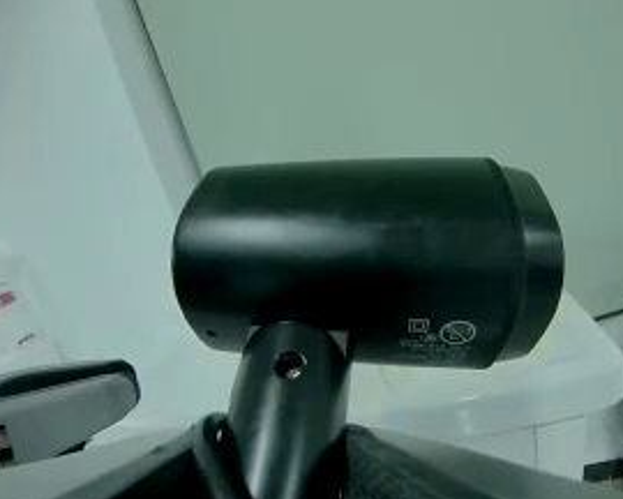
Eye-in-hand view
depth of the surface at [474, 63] Approximately 28.4 in
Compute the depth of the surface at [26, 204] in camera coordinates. Approximately 43.6 in
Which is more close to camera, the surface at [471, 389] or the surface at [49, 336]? The surface at [471, 389]
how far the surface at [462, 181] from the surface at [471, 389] Approximately 10.7 in
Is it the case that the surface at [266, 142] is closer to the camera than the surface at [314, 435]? No
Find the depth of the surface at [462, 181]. Approximately 4.2 in
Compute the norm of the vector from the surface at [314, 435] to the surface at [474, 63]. Approximately 34.4 in
